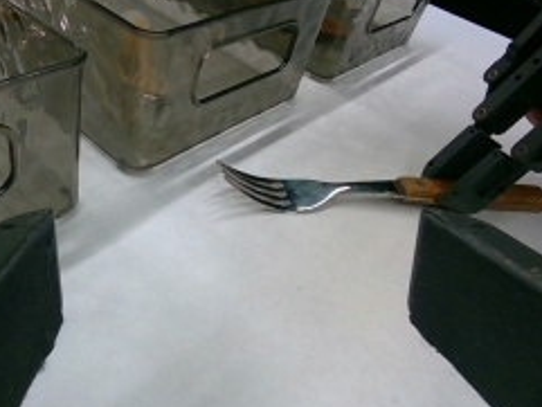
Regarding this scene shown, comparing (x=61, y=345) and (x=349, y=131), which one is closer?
(x=61, y=345)

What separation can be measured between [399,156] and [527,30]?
9.2 cm

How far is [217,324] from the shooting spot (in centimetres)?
19.0

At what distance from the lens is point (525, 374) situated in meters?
0.081

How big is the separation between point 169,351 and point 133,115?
4.22 inches

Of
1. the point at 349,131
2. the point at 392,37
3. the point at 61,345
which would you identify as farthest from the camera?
the point at 392,37

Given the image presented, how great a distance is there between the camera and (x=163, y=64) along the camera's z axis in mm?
203

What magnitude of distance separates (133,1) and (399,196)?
0.884ft

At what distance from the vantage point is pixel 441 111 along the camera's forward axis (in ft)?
1.249

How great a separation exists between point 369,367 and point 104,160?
0.512 feet

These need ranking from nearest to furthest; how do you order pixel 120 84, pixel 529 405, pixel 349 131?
pixel 529 405, pixel 120 84, pixel 349 131

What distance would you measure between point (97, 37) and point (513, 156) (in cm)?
20.7

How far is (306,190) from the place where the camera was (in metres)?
0.264

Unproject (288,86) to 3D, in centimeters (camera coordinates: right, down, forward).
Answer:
(1.0, -7.5, 31.7)

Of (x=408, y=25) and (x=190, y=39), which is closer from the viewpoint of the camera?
(x=190, y=39)

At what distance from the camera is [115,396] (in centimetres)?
15.7

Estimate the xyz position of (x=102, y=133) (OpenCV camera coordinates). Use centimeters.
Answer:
(-8.6, -3.5, 23.7)

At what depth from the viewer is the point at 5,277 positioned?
68mm

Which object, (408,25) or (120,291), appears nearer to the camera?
(120,291)

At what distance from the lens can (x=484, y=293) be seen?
0.288ft

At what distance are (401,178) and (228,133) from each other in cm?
10.0

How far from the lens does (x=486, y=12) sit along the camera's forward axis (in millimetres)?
639

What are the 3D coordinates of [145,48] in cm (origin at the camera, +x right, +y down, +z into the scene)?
(-5.2, -6.4, 19.3)
